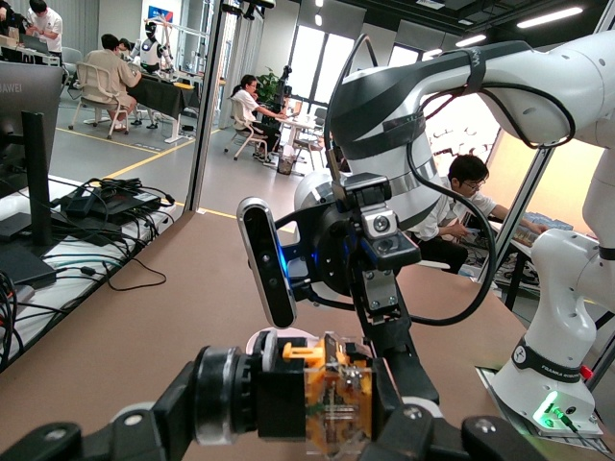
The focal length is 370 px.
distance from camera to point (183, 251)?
Around 112.5 cm.
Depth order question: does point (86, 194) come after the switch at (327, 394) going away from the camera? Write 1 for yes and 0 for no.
1
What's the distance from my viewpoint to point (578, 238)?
Estimated at 74.9 cm.
